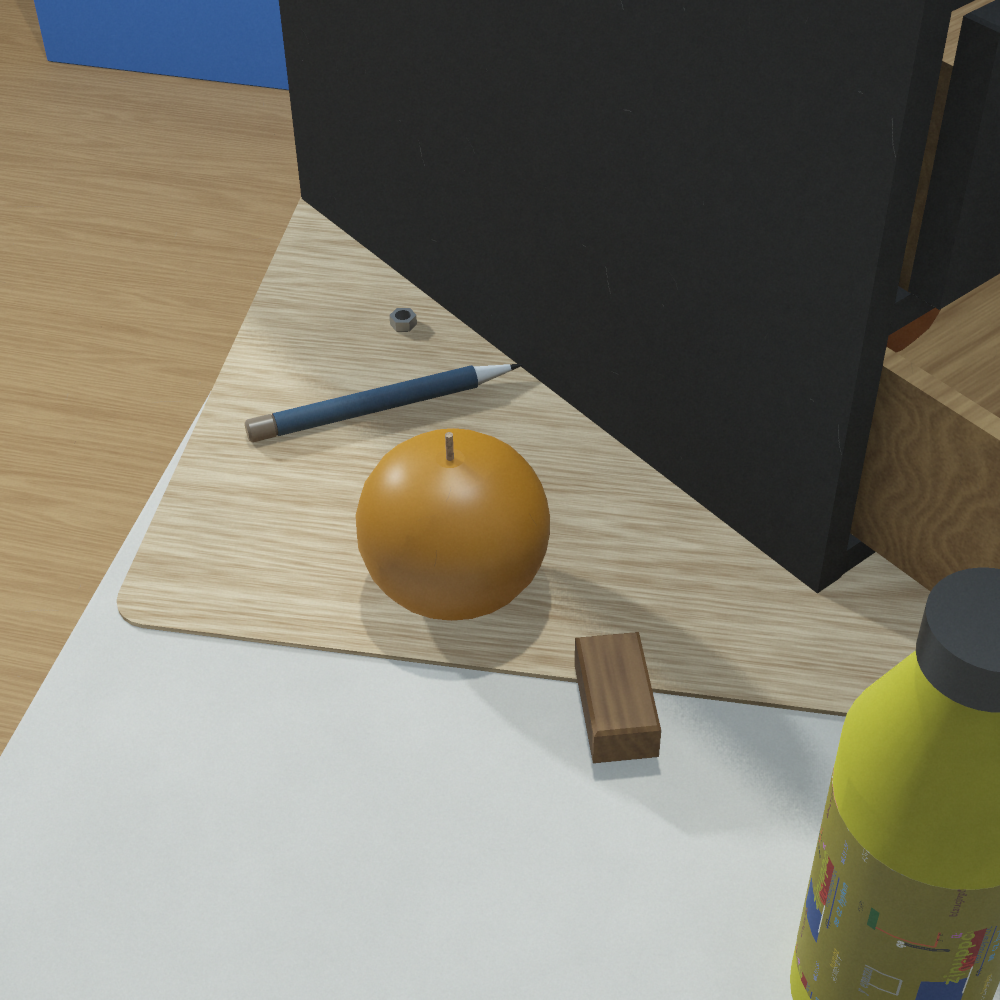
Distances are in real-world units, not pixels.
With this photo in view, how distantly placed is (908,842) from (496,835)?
159 mm

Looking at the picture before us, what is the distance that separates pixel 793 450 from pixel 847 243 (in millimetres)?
87

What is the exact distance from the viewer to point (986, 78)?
426 millimetres

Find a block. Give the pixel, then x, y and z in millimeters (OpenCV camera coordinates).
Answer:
[617, 698], at (37, 62, 507)

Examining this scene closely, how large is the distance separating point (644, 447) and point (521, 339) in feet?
0.23

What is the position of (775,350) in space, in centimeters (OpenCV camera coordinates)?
(8.7, -4.7, 51.7)

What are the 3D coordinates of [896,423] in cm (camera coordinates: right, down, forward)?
(12.6, -2.4, 51.8)

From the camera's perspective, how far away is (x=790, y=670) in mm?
535

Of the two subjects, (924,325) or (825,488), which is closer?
(825,488)

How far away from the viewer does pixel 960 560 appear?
0.52 m

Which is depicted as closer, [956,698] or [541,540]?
[956,698]

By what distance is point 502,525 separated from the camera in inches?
20.30

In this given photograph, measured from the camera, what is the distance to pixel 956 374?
0.62 metres

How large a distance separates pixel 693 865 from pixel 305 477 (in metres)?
0.21

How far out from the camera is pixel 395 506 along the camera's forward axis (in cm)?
51.7

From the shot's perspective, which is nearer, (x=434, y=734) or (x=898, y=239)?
(x=898, y=239)

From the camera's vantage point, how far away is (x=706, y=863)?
0.48m

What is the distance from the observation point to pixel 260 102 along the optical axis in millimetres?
2518
